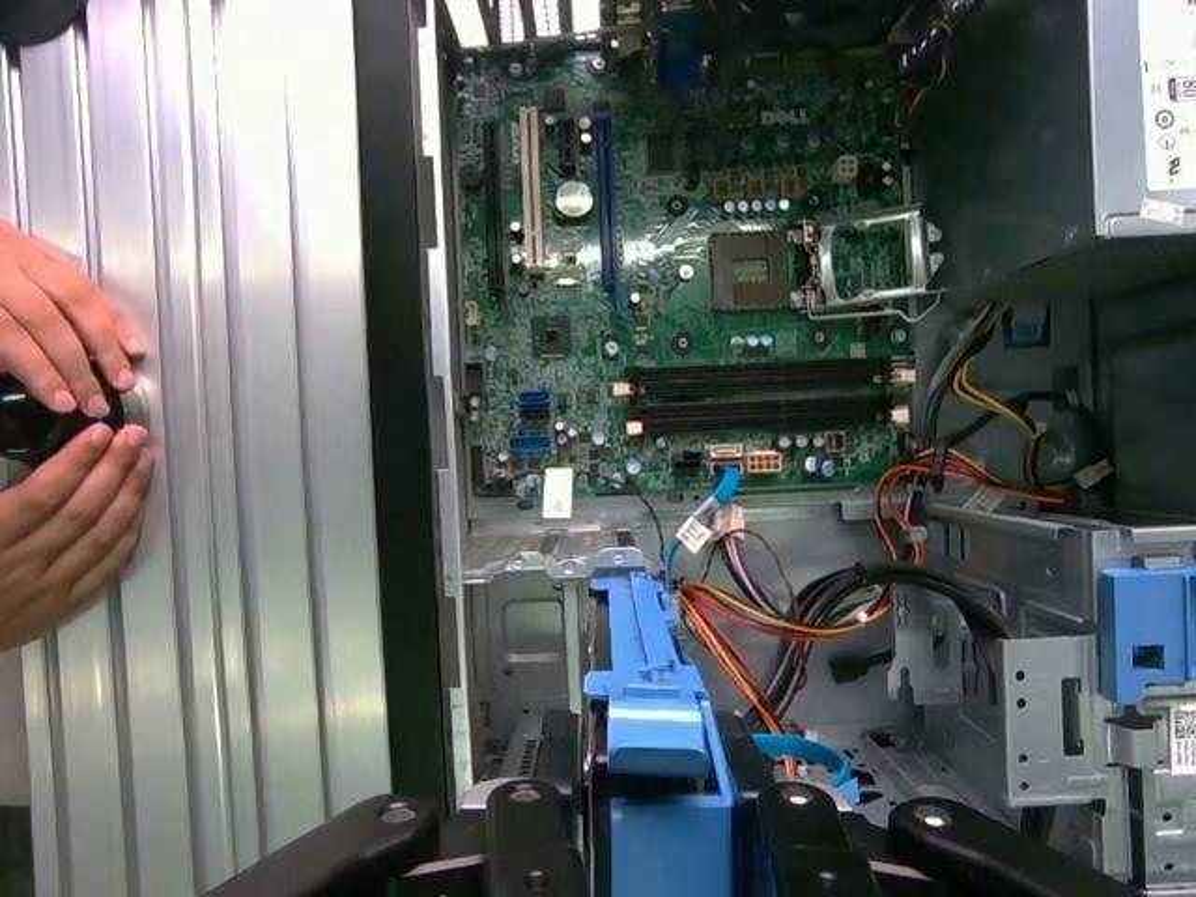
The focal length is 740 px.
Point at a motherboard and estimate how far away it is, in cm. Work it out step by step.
Location: (649, 350)
Opposite edges: (681, 69), (688, 486)
Size in the image = √((688 − 681)² + (486 − 69)²) = 417 px
Real size ≈ 22.7 cm
Distance from the camera = focal length × real size ÷ size in the image = 740 × 22.7 ÷ 417 = 40.3 cm
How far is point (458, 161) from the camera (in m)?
0.40
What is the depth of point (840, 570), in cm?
37.7
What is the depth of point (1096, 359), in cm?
41.3
